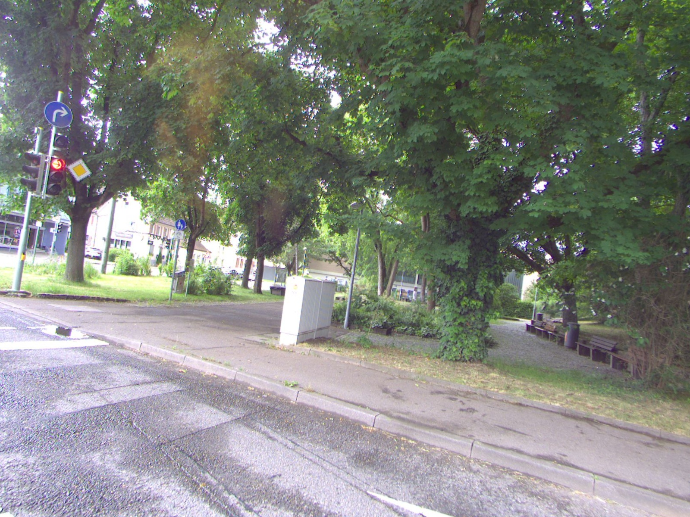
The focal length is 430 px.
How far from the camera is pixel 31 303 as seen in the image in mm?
9401

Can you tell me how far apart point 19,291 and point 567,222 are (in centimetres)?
1230

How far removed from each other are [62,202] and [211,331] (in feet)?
28.0

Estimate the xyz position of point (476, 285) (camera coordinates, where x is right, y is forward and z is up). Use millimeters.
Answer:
(2604, 8580, -531)

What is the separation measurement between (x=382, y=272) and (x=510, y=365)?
32.4m

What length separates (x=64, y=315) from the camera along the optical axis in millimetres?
8634

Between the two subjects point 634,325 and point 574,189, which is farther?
point 634,325

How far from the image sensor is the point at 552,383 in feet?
27.1

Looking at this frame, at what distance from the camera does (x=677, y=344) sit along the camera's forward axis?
22.4ft

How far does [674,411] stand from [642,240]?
270 cm

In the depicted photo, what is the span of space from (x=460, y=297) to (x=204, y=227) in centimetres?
2618

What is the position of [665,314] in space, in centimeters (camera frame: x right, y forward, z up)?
(575, 792, -97)

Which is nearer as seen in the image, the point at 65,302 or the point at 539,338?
the point at 65,302

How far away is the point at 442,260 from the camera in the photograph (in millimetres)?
7824

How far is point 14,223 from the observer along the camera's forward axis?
127 feet

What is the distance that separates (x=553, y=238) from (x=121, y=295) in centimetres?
1293

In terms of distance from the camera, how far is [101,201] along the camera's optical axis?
48.5 feet

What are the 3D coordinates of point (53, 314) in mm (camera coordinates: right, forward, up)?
(-5993, 8442, -1104)

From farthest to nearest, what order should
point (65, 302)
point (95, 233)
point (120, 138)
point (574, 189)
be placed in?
1. point (95, 233)
2. point (120, 138)
3. point (65, 302)
4. point (574, 189)

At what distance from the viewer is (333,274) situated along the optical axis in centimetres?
7209

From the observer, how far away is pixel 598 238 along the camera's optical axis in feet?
21.2

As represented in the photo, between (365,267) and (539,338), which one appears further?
(365,267)

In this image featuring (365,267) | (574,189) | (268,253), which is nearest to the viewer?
(574,189)
